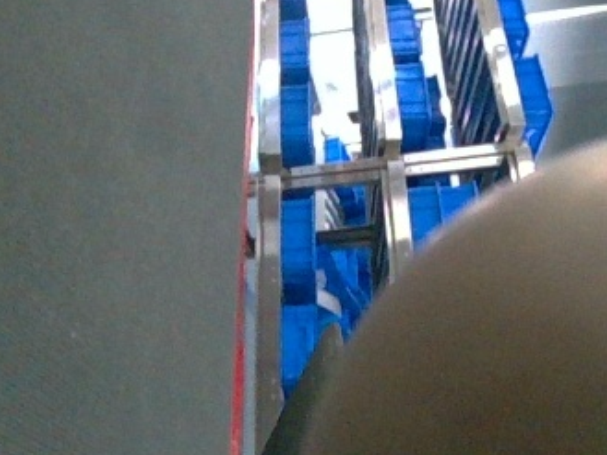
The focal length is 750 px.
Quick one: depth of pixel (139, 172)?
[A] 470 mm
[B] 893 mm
[A]
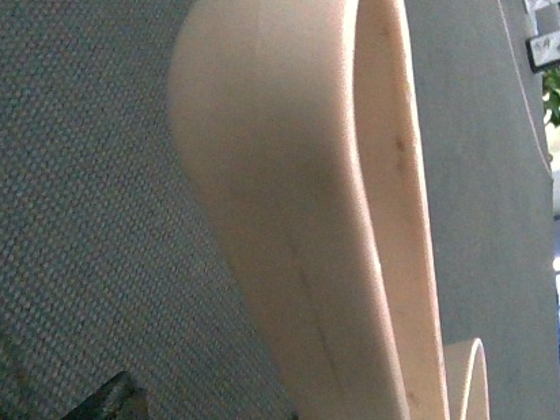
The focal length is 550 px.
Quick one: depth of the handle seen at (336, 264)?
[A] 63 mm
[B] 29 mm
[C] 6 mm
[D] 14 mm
[A]
